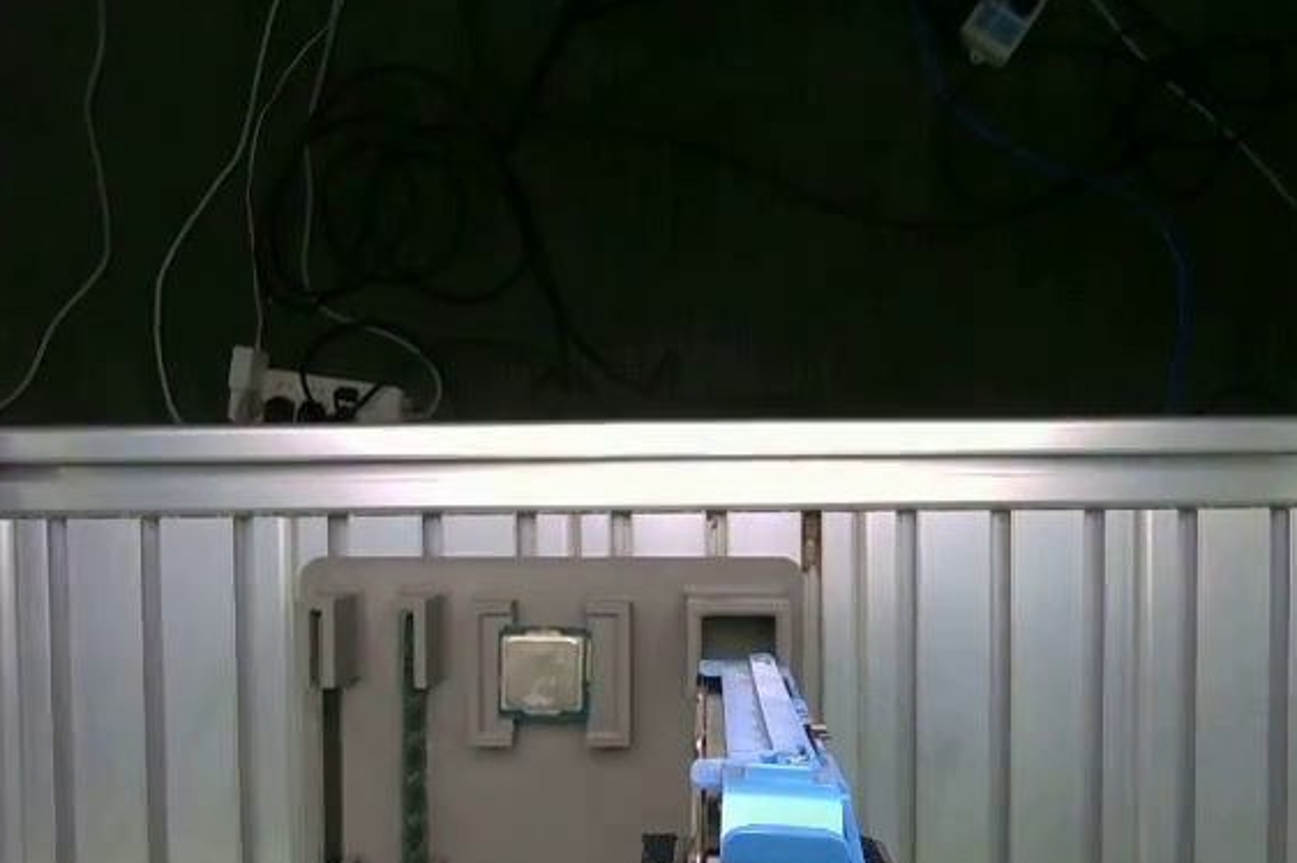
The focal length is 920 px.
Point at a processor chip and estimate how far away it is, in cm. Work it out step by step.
Pixel: (543, 661)
Edge pixels: (544, 628), (544, 718)
Apparent size = 718 − 628 = 90 px
True size ≈ 3.6 cm
Depth = focal length × true size / apparent size = 920 × 3.6 / 90 = 36.8 cm
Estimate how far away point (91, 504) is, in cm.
38.2
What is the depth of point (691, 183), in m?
1.20
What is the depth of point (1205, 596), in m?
0.39
